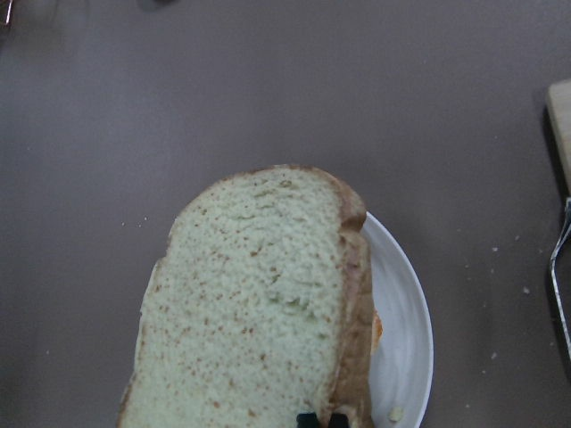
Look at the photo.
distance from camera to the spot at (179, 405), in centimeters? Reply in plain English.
The spot at (179, 405) lies at roughly 16.5 centimeters from the camera.

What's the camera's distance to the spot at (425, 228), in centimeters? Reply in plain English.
The image puts the spot at (425, 228) at a depth of 25.2 centimeters.

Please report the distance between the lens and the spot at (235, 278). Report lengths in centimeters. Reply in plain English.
From the lens, the spot at (235, 278) is about 17.0 centimeters away.

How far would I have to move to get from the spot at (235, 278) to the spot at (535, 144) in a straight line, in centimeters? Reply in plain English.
Taking depth into account, the spot at (235, 278) and the spot at (535, 144) are 18.4 centimeters apart.

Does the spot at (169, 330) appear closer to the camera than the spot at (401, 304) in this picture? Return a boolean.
True

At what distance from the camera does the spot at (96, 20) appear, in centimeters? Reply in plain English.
Seen from the camera, the spot at (96, 20) lies at a depth of 44.6 centimeters.

